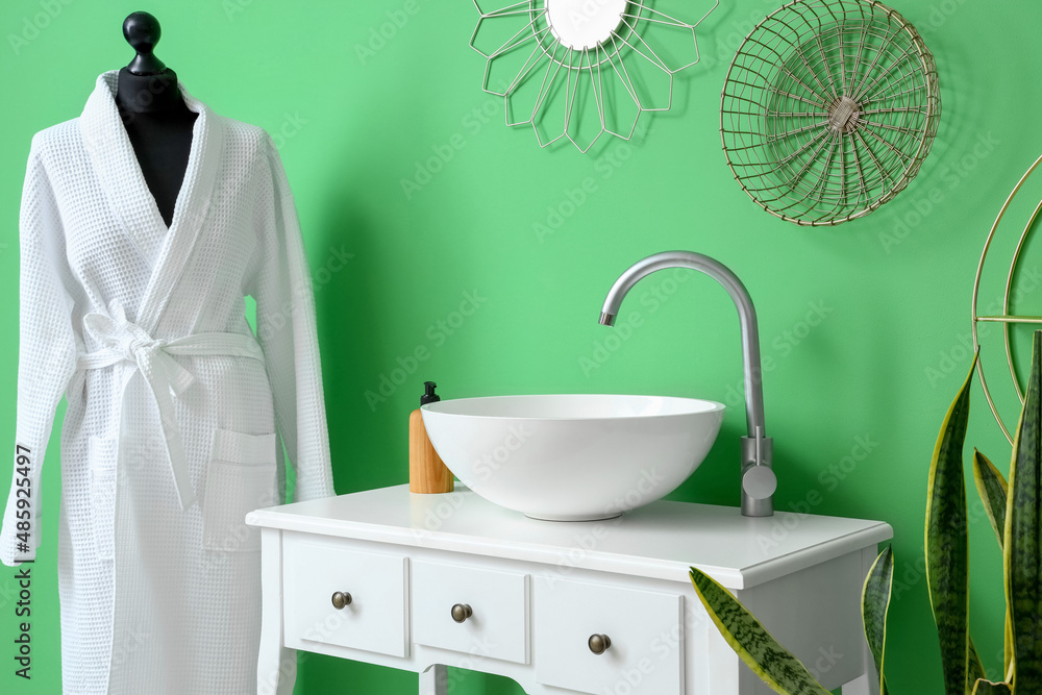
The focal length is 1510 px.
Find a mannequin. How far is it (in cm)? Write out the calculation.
Position in the image: (153, 115)
Endpoints: (137, 13), (168, 227)
Span in the image = sqrt((168 - 137)^2 + (227 - 13)^2) = 216 px
Physical span ≈ 33.4 cm
Depth = focal length * physical span / span in the image = 1510 * 33.4 / 216 = 233.5 cm
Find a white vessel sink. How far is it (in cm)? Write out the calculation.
Position in the image: (573, 449)
Endpoints: (436, 449), (709, 449)
Span in the image = 709 - 436 = 273 px
Physical span ≈ 34.4 cm
Depth = focal length * physical span / span in the image = 1510 * 34.4 / 273 = 190.3 cm
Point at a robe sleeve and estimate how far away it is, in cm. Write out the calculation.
Position in the image: (292, 340)
Endpoints: (267, 140), (311, 496)
Span in the image = sqrt((311 - 267)^2 + (496 - 140)^2) = 359 px
Physical span ≈ 56.8 cm
Depth = focal length * physical span / span in the image = 1510 * 56.8 / 359 = 238.9 cm
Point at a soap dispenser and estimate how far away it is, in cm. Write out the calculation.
Position in the image: (425, 452)
Endpoints: (423, 382), (429, 493)
Span in the image = sqrt((429 - 423)^2 + (493 - 382)^2) = 111 px
Physical span ≈ 16.1 cm
Depth = focal length * physical span / span in the image = 1510 * 16.1 / 111 = 219.0 cm
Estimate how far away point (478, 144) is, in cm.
237.1
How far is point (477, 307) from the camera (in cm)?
237.7
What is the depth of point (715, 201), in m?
2.151
